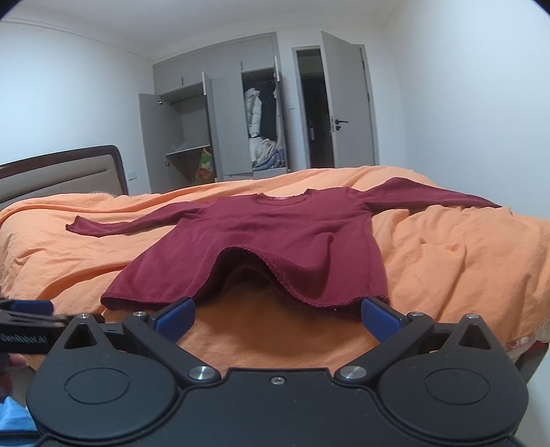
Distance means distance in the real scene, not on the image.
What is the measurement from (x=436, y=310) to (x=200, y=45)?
388.2 centimetres

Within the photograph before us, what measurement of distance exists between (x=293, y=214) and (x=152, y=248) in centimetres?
26.6

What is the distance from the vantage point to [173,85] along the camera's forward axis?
2897 mm

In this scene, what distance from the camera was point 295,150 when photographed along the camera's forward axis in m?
3.055

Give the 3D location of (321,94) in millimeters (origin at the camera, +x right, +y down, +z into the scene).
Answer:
(536, -1873, 2938)

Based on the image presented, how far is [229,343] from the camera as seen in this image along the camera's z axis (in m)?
0.213

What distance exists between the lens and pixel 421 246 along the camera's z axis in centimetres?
29.7

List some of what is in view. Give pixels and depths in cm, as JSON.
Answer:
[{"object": "orange bedcover", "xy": [447, 261], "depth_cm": 23.8}]

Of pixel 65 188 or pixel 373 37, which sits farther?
pixel 373 37

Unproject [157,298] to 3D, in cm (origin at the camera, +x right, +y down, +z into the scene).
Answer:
(-13.3, 6.6, 25.0)

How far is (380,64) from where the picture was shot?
2.536 metres

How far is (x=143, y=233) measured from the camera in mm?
535

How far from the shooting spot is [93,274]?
334 mm

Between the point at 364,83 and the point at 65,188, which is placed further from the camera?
the point at 364,83

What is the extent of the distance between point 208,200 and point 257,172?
259.2 centimetres

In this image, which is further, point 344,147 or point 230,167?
point 230,167

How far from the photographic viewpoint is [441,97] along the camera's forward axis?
1.711 meters

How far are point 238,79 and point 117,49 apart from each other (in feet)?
5.596
